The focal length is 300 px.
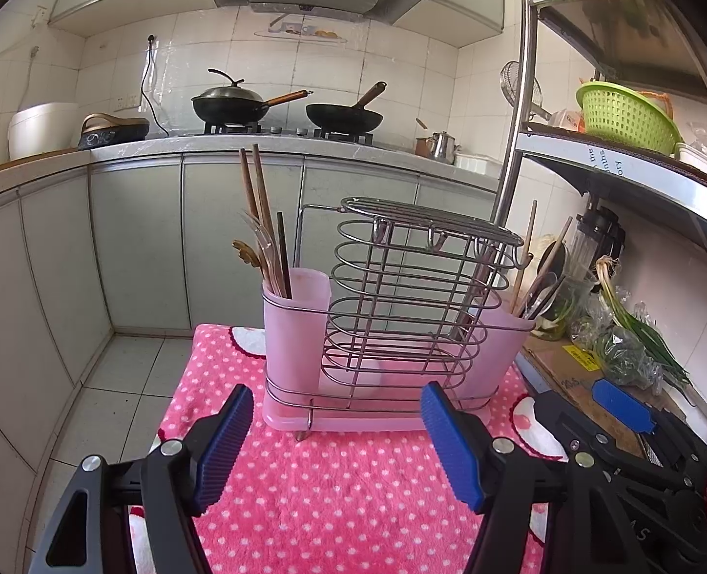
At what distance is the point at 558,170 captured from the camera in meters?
0.524

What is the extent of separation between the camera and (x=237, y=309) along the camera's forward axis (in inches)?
41.93

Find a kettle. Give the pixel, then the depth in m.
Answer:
[441, 145], 1.183 m

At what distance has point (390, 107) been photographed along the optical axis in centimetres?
134.8

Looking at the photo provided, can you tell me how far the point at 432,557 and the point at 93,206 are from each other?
49.56 inches

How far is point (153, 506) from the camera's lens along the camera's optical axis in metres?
0.043

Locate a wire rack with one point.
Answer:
[405,297]

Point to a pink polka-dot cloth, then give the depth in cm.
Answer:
[342, 491], 23.9 cm

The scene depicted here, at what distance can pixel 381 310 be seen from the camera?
1.201 m

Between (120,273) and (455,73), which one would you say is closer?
(120,273)

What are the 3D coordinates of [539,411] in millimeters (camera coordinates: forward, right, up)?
(126, 99, -63)

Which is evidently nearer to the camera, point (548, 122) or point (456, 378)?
point (456, 378)

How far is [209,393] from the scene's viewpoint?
1.022 feet

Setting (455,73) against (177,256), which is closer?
(177,256)

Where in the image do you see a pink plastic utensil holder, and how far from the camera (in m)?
(295,341), 0.246 m

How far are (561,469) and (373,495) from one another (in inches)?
9.22

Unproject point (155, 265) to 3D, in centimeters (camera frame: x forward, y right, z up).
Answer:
(90.5, -70.4, 9.1)

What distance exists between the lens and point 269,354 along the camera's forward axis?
0.851 feet

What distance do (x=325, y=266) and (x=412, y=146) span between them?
893 millimetres

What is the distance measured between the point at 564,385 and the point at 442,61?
5.444 ft

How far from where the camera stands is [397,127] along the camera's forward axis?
1403 mm
